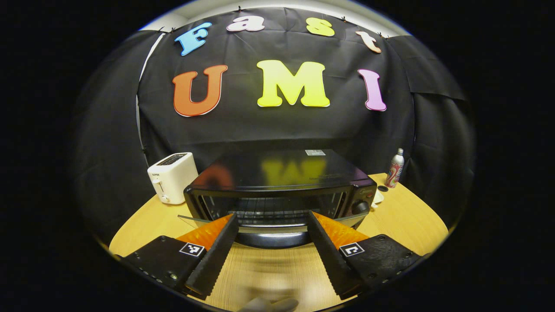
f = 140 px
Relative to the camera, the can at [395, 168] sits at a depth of 15.3in.
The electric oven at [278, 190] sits 6.9in from the camera.
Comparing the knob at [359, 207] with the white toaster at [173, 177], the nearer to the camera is the knob.
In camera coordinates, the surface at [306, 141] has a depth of 24.3in.
